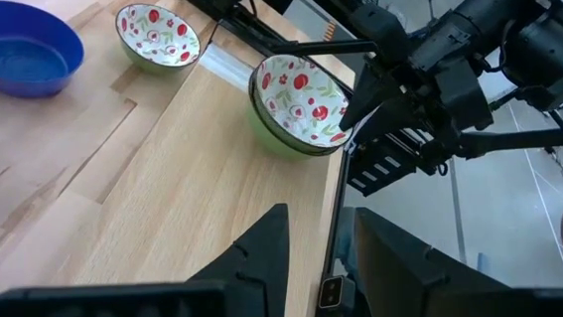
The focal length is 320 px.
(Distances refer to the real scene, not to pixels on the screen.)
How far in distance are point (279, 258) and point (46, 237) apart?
0.367m

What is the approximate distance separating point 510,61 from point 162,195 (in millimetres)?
334

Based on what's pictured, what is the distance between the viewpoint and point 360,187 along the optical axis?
918mm

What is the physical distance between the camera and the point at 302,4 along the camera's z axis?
924 mm

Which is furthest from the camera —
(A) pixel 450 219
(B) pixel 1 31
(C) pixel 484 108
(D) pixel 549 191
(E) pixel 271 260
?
(D) pixel 549 191

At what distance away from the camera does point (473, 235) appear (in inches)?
98.27

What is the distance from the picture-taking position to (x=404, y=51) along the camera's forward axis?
0.921ft

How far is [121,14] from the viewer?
0.470 metres

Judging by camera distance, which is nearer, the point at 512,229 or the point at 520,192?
the point at 512,229

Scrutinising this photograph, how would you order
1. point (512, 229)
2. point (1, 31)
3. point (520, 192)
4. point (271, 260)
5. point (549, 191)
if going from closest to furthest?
point (271, 260) → point (1, 31) → point (512, 229) → point (520, 192) → point (549, 191)

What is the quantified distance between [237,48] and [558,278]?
3870mm

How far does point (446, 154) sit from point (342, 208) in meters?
0.346

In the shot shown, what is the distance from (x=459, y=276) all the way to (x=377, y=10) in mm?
270

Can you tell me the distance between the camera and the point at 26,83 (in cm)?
37.2

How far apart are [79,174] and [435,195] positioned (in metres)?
2.558

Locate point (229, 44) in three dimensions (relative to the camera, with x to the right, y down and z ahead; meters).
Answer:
(-0.102, -0.226, 0.646)

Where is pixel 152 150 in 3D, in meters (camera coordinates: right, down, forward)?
(-0.115, -0.007, 0.292)

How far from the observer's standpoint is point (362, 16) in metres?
0.284

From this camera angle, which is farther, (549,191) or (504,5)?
(549,191)

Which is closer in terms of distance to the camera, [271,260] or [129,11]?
[271,260]

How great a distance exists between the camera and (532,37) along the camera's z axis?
0.870 feet

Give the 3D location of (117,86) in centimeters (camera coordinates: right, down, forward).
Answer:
(-23.4, -10.2, 47.2)

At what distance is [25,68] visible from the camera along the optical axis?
41.7 cm
